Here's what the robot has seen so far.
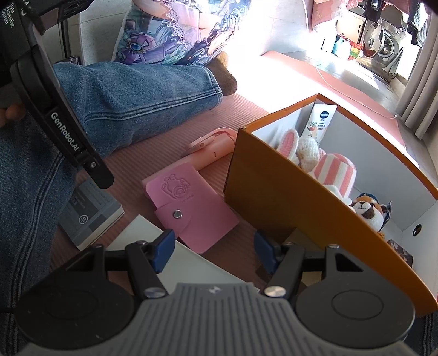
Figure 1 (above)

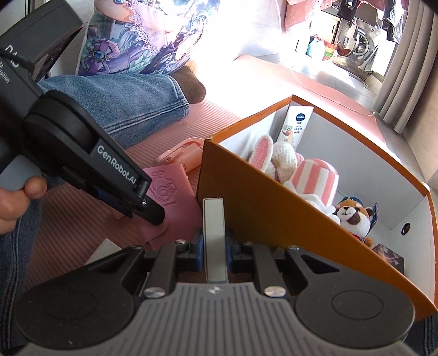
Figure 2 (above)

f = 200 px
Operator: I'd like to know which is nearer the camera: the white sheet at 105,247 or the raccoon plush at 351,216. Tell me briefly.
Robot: The white sheet, I think.
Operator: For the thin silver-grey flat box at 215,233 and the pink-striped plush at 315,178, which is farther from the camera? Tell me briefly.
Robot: The pink-striped plush is the more distant one.
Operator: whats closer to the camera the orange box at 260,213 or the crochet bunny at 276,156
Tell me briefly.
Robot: The orange box is the nearer one.
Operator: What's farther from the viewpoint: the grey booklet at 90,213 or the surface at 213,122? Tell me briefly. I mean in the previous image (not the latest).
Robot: The surface at 213,122, I'd say.
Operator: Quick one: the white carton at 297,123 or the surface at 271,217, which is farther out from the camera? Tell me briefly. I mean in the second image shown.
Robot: The white carton at 297,123 lies farther out.
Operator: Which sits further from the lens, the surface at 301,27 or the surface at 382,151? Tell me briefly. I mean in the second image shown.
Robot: That's the surface at 301,27.
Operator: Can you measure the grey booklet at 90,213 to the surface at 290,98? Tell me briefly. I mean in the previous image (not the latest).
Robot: That's roughly 55.8 centimetres.
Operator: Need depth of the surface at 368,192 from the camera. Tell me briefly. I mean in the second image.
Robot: That's 27.8 centimetres.
